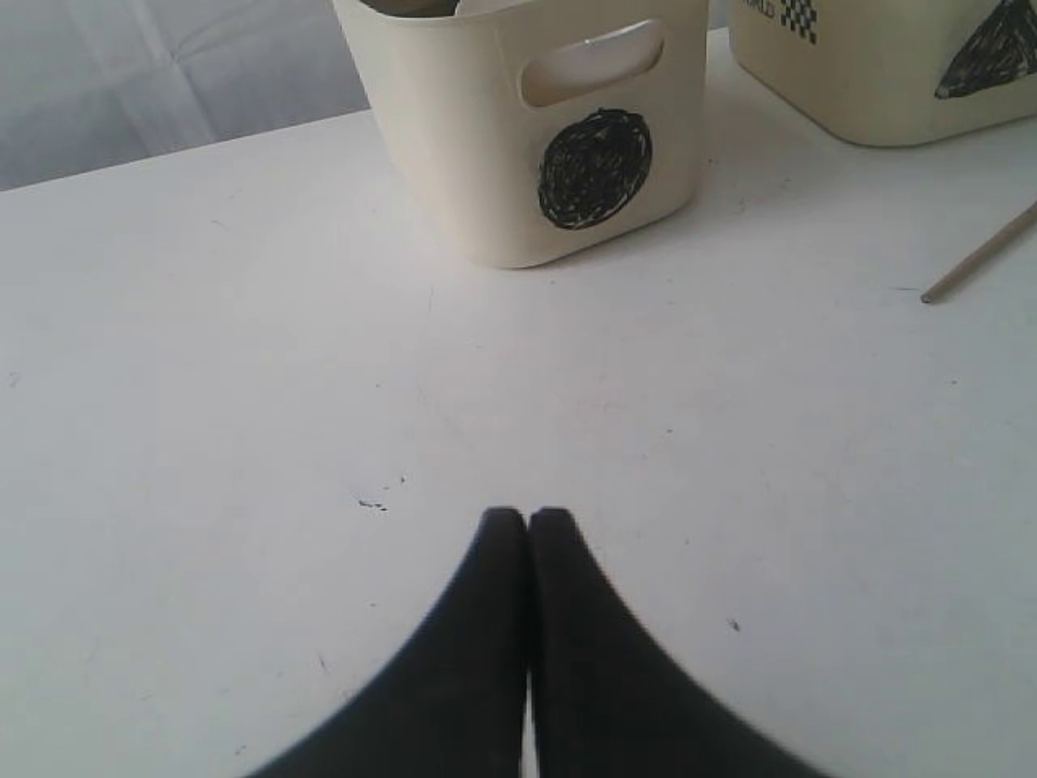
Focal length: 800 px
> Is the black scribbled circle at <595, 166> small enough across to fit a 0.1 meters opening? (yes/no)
Yes.
